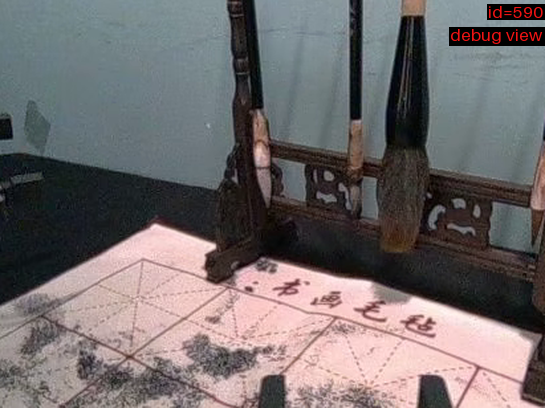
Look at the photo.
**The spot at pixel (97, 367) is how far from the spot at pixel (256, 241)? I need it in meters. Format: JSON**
{"result_m": 0.161}

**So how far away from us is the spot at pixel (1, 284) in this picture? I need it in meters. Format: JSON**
{"result_m": 0.453}

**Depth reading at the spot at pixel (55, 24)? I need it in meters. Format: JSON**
{"result_m": 0.691}

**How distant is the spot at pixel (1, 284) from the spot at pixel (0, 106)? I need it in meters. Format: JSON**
{"result_m": 0.462}

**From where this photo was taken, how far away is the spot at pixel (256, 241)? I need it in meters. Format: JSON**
{"result_m": 0.446}

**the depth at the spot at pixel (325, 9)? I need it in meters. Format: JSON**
{"result_m": 0.470}

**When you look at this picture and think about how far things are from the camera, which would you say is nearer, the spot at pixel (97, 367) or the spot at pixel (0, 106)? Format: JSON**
{"result": "spot at pixel (97, 367)"}

